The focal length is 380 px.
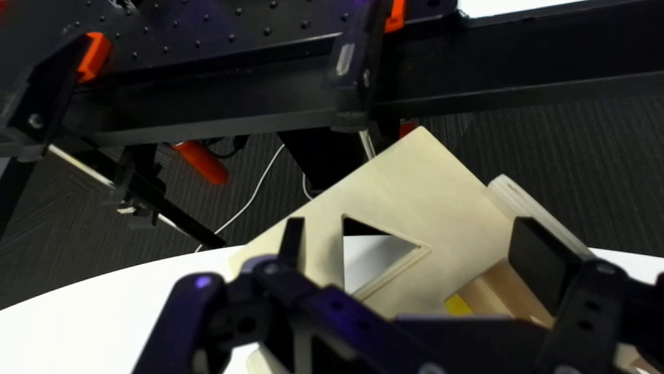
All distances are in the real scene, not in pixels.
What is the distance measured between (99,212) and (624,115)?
5.988 ft

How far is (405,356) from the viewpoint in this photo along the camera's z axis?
2.89 inches

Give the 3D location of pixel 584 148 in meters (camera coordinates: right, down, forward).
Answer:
(0.710, -0.113, 1.081)

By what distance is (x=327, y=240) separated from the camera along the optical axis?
18.1 centimetres

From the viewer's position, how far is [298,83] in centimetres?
22.7

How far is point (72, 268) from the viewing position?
1.399m

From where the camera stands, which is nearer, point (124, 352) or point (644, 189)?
point (124, 352)

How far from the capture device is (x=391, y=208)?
184 millimetres

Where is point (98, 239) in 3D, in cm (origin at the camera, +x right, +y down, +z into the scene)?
(-88.6, 19.3, 142.7)

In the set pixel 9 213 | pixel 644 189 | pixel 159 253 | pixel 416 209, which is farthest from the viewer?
pixel 9 213

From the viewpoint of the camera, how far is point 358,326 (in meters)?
0.085

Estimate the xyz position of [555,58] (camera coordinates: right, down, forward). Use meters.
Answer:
(0.109, -0.064, 0.187)

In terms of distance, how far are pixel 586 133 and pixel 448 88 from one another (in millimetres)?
1128

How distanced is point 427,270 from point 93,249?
1568 mm

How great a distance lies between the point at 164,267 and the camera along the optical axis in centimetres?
35.8

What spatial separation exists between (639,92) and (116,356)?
40.9 cm

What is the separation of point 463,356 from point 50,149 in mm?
269

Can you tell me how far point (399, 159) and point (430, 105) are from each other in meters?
0.034

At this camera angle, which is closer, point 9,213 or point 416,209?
point 416,209

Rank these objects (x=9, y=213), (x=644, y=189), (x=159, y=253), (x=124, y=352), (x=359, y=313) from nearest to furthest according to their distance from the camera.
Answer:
(x=359, y=313) → (x=124, y=352) → (x=644, y=189) → (x=159, y=253) → (x=9, y=213)

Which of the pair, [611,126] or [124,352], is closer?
[124,352]

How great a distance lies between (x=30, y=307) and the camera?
373 mm

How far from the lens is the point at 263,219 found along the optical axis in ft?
4.192
